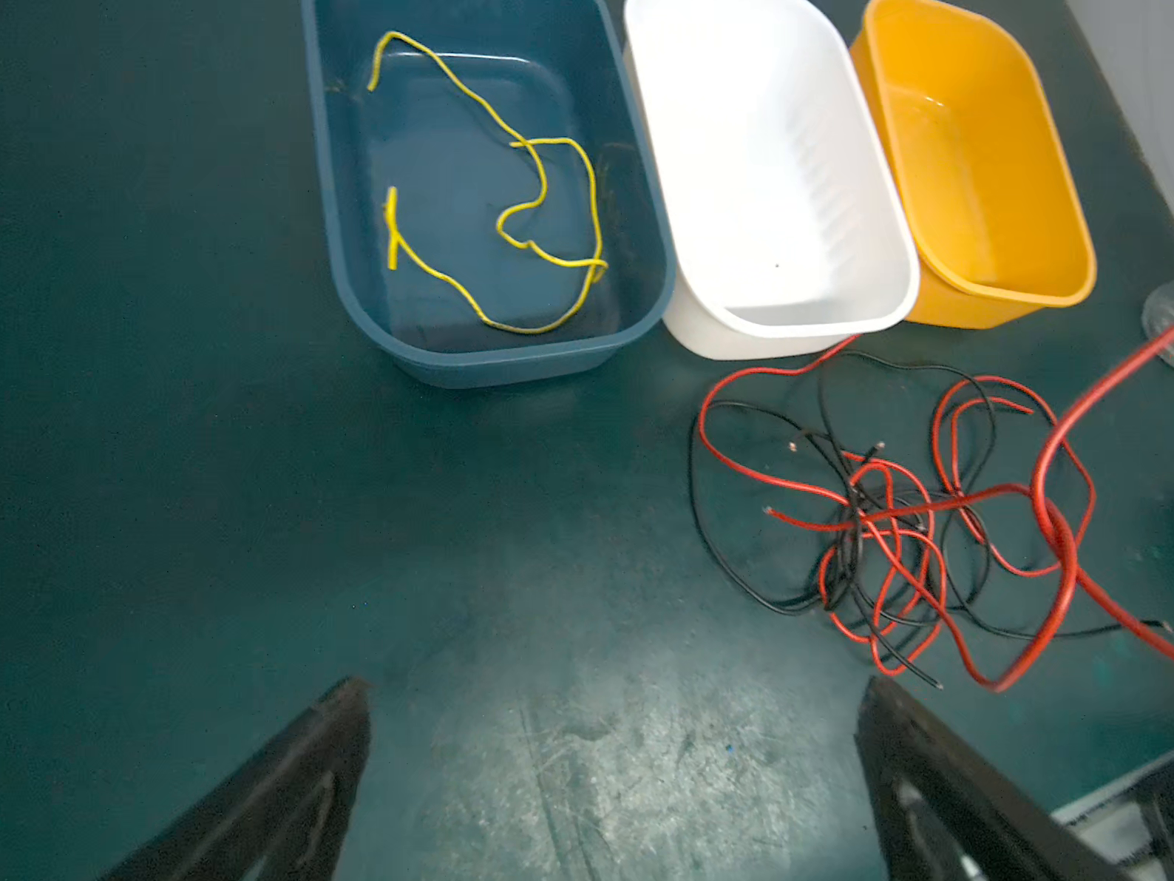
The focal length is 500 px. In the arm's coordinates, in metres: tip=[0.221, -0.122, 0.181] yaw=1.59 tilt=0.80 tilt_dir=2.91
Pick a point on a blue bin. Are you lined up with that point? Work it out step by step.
Blue bin: pixel (409, 137)
Where the gripper would land, going straight down: (520, 639)
Gap right in the picture ≈ -0.083 m
Gap up in the picture ≈ 0.278 m
Picture right, in the arm's axes = (cos(yaw), sin(yaw)) = (cos(1.59), sin(1.59)) = (-0.019, 1.000)
Picture up, in the arm's axes = (-sin(yaw), cos(yaw)) = (-1.000, -0.019)
Move = gap right × picture right + gap up × picture up = -0.083 × (-0.019, 1.000) + 0.278 × (-1.000, -0.019) = (-0.276, -0.088) m
Goal = tip + move = (0.221, -0.122) + (-0.276, -0.088) = (-0.055, -0.210) m
Distance to move = √((-0.276)² + (-0.088)²) = 0.290 m
Lined up (within 0.02 m)? 0.290 ≥ 0.02, so no
